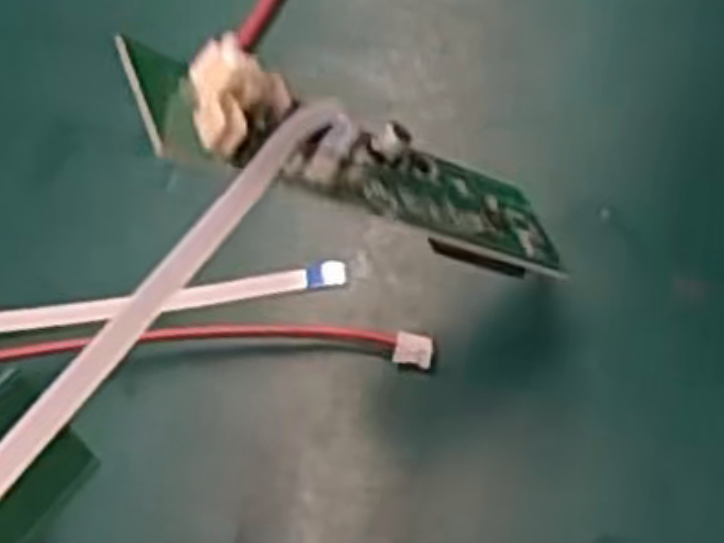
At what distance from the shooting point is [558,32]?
26.7 centimetres

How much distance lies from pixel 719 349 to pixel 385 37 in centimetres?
9.6

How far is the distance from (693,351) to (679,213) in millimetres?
29

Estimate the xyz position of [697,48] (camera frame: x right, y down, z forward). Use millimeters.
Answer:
(70, -47, 262)

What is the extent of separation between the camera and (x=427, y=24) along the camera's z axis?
271mm

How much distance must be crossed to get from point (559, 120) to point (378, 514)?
88mm

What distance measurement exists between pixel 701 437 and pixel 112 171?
0.430 ft

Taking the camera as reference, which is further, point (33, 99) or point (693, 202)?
point (33, 99)

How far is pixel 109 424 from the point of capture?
0.819 feet

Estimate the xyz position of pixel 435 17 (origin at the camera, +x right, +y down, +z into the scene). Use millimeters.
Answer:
(16, -54, 272)

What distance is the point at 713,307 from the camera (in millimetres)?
243

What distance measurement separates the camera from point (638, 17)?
0.875 ft

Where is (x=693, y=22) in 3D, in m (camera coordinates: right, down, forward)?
(0.070, -0.053, 0.265)

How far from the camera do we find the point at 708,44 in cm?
26.2

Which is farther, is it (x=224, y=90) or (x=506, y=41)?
(x=506, y=41)

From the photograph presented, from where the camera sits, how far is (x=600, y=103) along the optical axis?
25.9 cm

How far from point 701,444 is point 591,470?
2.2cm

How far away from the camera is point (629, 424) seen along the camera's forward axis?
0.774 ft

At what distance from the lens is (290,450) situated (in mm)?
242

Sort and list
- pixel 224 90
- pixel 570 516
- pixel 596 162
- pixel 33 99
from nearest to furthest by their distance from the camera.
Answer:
pixel 224 90 < pixel 570 516 < pixel 596 162 < pixel 33 99

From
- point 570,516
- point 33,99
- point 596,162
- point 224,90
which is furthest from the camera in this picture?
point 33,99

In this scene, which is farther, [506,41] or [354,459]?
[506,41]

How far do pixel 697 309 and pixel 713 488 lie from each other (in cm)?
3.6
